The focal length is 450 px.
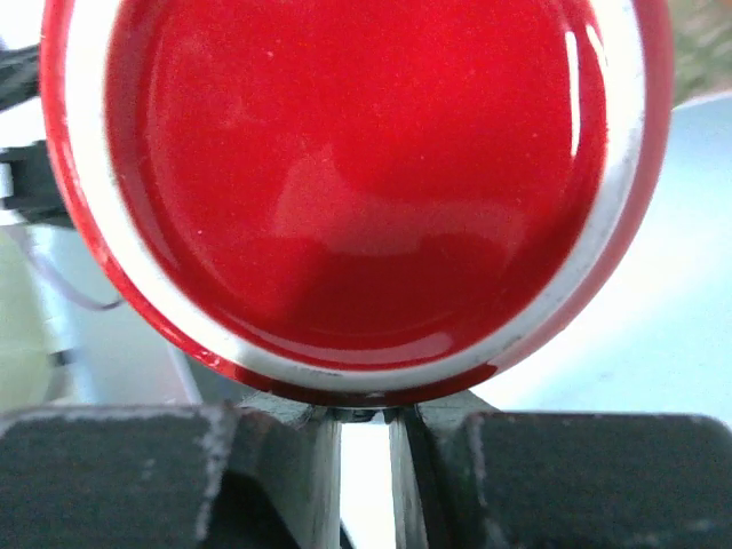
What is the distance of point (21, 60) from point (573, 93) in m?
0.244

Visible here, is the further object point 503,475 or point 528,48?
point 528,48

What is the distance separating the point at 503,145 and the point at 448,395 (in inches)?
1.90

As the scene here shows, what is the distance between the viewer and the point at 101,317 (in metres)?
0.691

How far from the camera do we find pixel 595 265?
0.083 m

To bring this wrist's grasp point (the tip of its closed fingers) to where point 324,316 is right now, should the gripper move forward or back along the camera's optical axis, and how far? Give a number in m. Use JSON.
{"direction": "back", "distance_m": 0.060}

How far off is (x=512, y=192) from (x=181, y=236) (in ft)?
0.210

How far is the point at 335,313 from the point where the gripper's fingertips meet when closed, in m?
0.061

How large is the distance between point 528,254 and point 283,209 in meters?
0.048

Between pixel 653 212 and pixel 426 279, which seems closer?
pixel 426 279

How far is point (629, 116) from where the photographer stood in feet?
0.256

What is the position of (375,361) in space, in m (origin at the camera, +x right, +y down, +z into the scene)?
(0.001, 0.016, 0.086)

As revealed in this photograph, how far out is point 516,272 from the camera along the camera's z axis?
8.7cm

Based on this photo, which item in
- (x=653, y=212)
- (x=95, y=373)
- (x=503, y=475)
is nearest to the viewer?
(x=503, y=475)

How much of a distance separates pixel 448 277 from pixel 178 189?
0.179 ft

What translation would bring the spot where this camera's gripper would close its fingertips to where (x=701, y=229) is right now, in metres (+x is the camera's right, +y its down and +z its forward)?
(0.161, -0.040, 0.064)

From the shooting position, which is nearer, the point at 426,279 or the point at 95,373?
the point at 426,279

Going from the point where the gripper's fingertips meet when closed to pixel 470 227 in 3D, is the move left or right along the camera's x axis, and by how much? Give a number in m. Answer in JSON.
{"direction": "right", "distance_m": 0.020}

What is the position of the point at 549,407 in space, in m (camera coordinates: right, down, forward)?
(0.107, 0.078, 0.267)

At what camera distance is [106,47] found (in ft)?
0.242

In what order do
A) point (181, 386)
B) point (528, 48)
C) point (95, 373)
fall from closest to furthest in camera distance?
point (528, 48) < point (181, 386) < point (95, 373)

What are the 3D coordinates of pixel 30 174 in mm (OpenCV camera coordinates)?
(-348, -105, 452)

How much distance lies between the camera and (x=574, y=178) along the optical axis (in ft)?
0.275

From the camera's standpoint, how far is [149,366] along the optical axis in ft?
1.957

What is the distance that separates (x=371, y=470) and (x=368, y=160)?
0.077 m

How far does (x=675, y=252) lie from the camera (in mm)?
221

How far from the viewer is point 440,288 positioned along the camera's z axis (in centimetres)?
8.8
